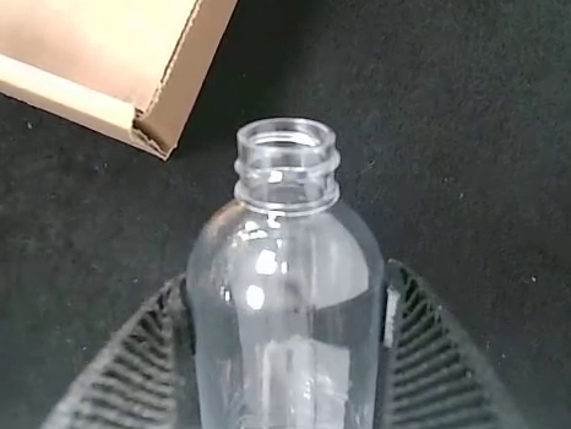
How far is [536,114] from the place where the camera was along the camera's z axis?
0.198 meters

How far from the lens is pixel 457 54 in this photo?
20.0cm

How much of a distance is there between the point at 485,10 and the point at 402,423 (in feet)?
0.545

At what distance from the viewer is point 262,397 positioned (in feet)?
0.386

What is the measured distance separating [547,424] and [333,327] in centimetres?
12.2

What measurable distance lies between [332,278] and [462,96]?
0.374 ft

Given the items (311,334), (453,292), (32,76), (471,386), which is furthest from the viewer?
(453,292)

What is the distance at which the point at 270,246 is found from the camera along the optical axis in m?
0.117

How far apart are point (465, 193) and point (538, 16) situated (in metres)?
0.071

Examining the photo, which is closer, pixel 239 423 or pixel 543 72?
pixel 239 423

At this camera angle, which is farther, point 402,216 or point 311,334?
point 402,216

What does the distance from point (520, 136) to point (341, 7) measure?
3.14 inches

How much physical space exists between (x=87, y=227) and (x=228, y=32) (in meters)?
0.085

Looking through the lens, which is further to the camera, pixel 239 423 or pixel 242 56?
pixel 242 56

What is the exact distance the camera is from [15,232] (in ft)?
0.654

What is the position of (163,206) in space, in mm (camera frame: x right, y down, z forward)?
(-43, -3, 199)

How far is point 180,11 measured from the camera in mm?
204

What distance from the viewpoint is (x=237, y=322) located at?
0.116 m

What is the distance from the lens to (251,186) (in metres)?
0.120

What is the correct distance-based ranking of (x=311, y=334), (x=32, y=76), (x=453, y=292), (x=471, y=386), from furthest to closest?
1. (x=453, y=292)
2. (x=32, y=76)
3. (x=311, y=334)
4. (x=471, y=386)

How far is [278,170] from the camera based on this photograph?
118 millimetres

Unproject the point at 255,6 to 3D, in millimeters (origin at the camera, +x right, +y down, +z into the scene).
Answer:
(-11, -75, 202)

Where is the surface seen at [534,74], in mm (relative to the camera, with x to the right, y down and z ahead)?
(91, -51, 199)
